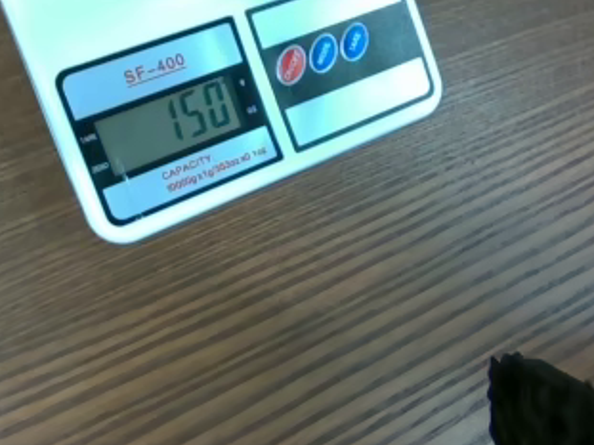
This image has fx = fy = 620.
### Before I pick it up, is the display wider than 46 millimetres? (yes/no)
No

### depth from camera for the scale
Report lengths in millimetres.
223 millimetres

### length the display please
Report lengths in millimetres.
49 millimetres

